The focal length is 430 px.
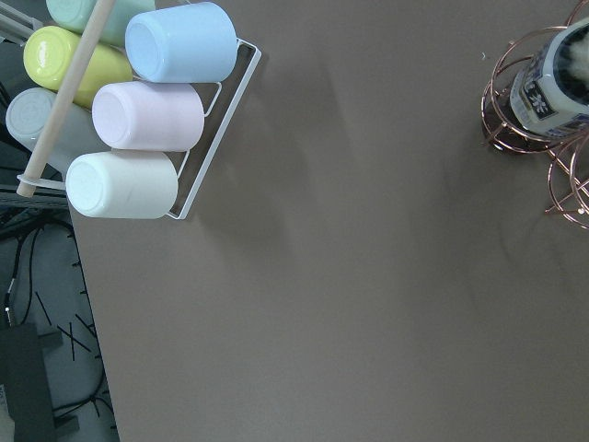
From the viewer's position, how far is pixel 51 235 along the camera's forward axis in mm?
1518

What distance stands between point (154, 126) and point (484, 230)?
343 millimetres

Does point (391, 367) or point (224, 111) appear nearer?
point (391, 367)

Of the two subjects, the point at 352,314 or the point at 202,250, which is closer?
the point at 352,314

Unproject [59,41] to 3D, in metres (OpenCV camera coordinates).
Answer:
(-0.222, -0.171, 0.402)

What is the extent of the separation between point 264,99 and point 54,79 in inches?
8.71

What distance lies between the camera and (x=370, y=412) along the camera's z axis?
47.2cm

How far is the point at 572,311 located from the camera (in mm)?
417

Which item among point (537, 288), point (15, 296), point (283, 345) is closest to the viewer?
point (537, 288)

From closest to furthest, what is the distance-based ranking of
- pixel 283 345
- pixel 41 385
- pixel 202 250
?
pixel 283 345 < pixel 202 250 < pixel 41 385

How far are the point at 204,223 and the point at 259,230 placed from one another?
0.07 m

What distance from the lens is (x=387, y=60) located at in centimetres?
47.3

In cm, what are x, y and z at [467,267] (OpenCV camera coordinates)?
(18.0, 4.6, 44.6)

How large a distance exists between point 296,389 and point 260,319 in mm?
89

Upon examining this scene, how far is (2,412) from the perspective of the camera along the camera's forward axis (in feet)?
3.29

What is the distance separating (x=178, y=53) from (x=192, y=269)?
0.865 ft

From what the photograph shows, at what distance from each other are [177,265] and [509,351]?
15.43 inches

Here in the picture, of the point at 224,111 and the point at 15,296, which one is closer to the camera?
the point at 224,111

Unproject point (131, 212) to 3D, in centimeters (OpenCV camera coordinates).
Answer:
(-15.9, -1.1, 41.7)

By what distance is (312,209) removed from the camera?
0.50m

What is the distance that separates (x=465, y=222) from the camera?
1.467 feet

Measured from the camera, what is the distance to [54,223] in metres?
1.51

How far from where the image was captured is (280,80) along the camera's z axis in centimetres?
51.0
